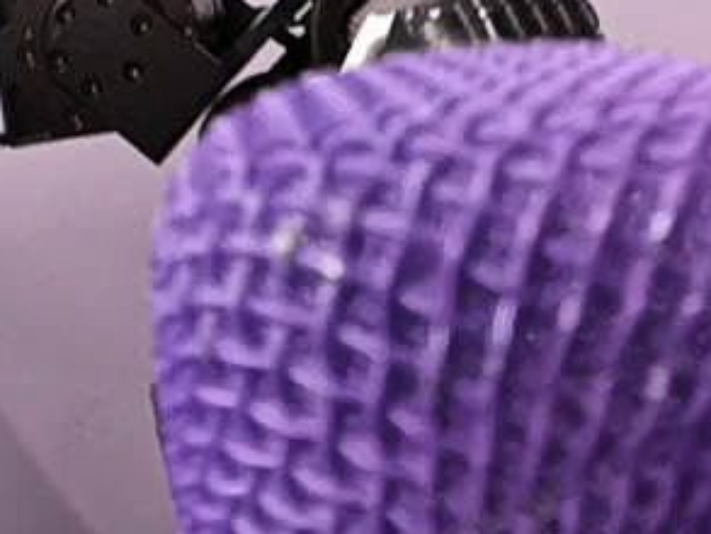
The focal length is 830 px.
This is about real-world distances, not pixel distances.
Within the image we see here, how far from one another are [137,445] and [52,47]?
41.6cm

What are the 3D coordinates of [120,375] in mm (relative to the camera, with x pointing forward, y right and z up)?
(577, -169, -74)

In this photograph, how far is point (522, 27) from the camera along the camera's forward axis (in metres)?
0.136

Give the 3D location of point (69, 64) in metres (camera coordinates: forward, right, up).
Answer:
(0.238, -0.087, 0.062)

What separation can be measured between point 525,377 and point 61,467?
1.994 feet

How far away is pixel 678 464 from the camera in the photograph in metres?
0.040

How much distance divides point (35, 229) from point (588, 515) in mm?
544

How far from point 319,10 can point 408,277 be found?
0.218 metres

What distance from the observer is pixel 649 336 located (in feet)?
0.129

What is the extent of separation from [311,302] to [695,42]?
66.1 cm

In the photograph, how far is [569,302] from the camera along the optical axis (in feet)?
0.129

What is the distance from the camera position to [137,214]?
0.550 metres

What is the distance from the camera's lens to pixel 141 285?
1.849ft

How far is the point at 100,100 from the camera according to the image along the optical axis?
0.241 meters

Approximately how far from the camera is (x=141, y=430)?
0.594 m

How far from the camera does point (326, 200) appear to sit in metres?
0.041

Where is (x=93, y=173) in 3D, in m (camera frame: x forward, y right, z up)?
(0.535, -0.174, 0.064)
